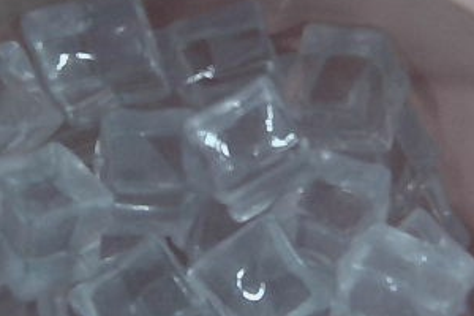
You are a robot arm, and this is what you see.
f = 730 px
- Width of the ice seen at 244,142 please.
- I'd put it at 0.025 meters.
